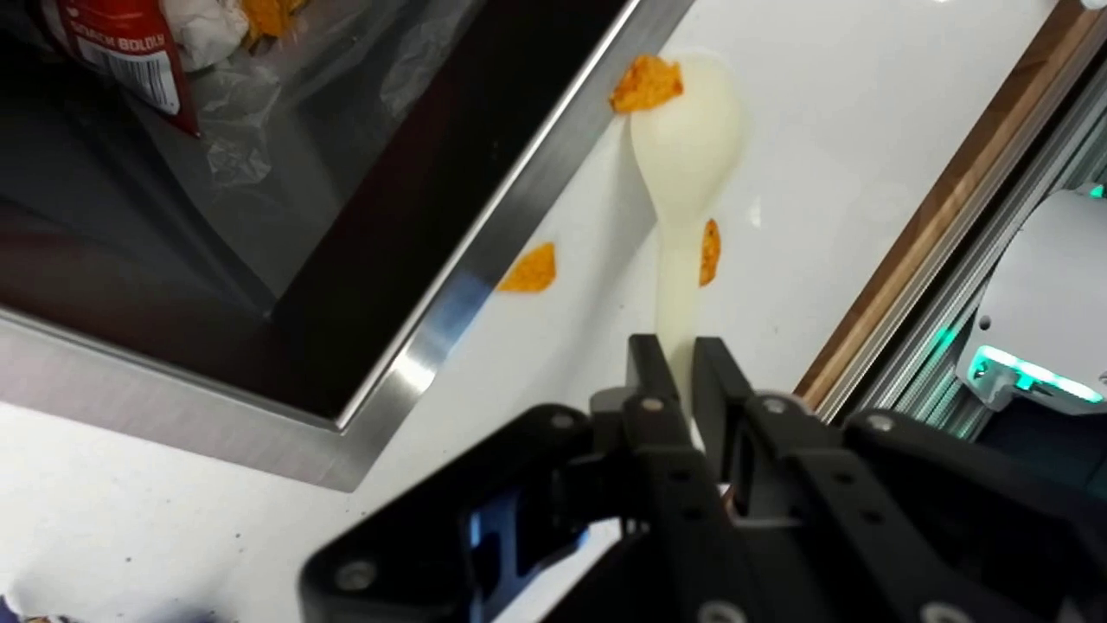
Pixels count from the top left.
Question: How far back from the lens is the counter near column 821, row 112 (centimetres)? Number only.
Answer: 25.2

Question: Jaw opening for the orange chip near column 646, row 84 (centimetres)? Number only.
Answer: 1.5

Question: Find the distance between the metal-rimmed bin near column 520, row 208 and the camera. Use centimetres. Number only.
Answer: 18.4

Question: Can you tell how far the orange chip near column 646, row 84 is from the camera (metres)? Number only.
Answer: 0.192

